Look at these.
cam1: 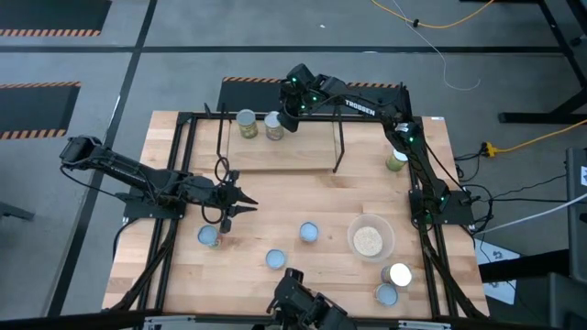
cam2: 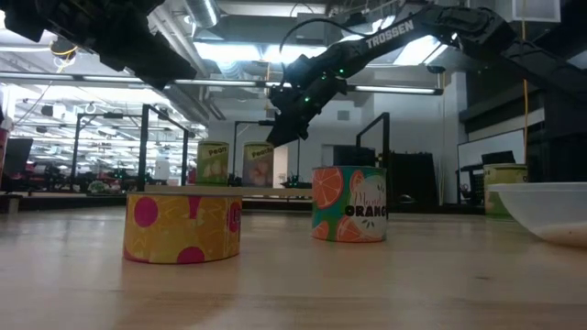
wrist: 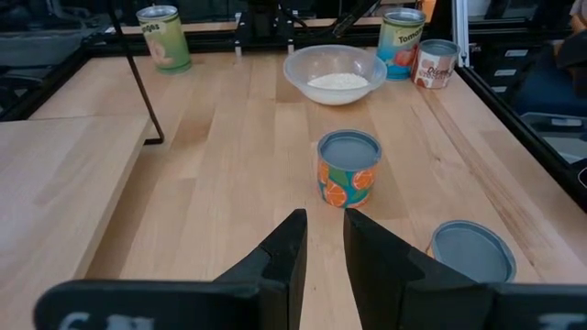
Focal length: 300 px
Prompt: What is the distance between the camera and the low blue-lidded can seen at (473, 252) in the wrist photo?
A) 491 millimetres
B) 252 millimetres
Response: B

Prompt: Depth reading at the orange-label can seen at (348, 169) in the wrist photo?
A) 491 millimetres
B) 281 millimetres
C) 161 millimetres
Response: B

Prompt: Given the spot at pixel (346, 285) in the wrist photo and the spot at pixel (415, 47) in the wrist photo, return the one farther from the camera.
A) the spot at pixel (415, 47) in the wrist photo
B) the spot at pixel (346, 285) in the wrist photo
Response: A

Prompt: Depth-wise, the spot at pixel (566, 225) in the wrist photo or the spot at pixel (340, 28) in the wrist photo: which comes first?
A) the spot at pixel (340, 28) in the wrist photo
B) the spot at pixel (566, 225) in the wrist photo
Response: B

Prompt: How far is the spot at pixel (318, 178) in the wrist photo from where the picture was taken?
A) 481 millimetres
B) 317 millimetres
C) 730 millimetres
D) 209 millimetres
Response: B

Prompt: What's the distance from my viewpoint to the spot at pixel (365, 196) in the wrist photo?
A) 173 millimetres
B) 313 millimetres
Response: B

